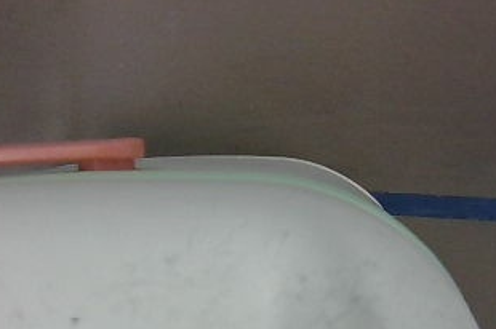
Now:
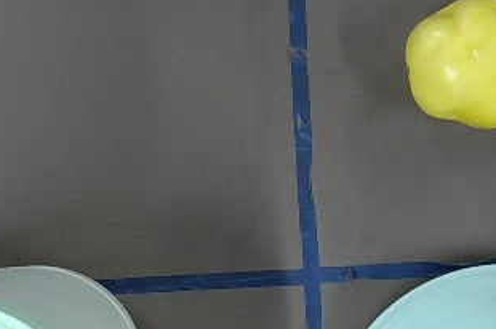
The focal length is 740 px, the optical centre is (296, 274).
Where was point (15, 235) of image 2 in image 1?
[237, 114]
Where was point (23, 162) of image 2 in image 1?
[264, 8]
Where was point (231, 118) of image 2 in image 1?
out of view
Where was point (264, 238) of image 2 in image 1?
out of view
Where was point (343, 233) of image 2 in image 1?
out of view
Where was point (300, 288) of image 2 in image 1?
out of view
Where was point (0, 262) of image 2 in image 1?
[211, 150]
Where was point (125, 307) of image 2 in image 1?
hidden
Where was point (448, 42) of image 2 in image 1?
out of view
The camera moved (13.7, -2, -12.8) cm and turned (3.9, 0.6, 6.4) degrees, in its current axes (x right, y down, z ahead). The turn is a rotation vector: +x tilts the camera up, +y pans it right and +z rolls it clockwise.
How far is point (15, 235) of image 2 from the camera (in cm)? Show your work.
Match in image 1: (237, 114)
Lens distortion: small
With the camera's turn undone = (237, 114) rotated by (-3.9, -0.6, -6.4) degrees = (215, 174)
Disparity in x = 215 − 15 = 200 px
Pixels from centre = 215 − 296 = -81 px
Depth = (focal length × move right − pixels from centre × move ahead) / disparity = (740 × 13.7 − (-81) × (-12.8)) / 200 = (10138 − 1036.8) / 200 = 9101.2 / 200 = 45.5 cm
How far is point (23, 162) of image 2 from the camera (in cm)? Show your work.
Match in image 1: (264, 8)
Lens distortion: small
With the camera's turn undone = (264, 8) rotated by (-3.9, -0.6, -6.4) degrees = (231, 69)
Disparity in x = 231 − 23 = 208 px
Pixels from centre = 231 − 296 = -65 px
Depth = (focal length × move right − pixels from centre × move ahead) / disparity = (740 × 13.7 − (-65) × (-12.8)) / 208 = (10138 − 832) / 208 = 9306 / 208 = 44.7 cm
